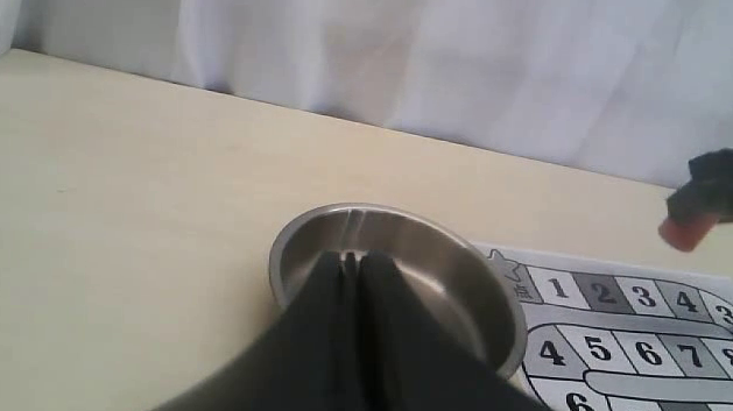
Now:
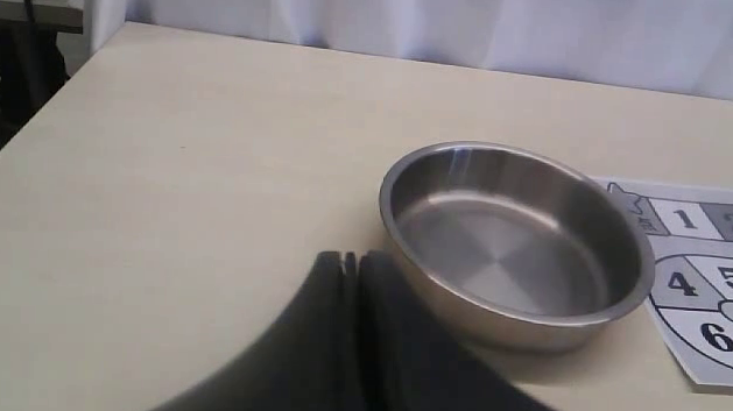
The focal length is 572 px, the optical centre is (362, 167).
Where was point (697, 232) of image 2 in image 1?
[568, 301]
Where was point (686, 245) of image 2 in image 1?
[558, 313]
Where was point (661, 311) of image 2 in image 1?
[531, 380]
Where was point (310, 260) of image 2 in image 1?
[190, 323]
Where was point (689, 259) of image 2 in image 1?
[559, 328]
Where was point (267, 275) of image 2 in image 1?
[140, 339]
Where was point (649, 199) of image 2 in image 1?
[527, 267]
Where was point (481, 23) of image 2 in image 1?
[385, 84]
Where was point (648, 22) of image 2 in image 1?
[534, 98]
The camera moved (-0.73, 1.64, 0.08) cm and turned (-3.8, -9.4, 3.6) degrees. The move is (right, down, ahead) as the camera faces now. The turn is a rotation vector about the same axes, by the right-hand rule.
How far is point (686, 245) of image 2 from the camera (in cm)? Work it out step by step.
Same point in image 1: (558, 313)
Lens distortion: small
With the camera's turn undone = (558, 313) rotated by (3.8, 9.4, -3.6) degrees = (675, 266)
Parallax in y = 266 - 245 = 21 px
Pixels from centre = 266 - 167 = 99 px
Depth = (focal length * move down - pixels from centre * move ahead) / parallax = (572 * 1.64 - 99 * 0.08) / 21 = (938.08 - 7.92) / 21 = 930.16 / 21 = 44.3 cm
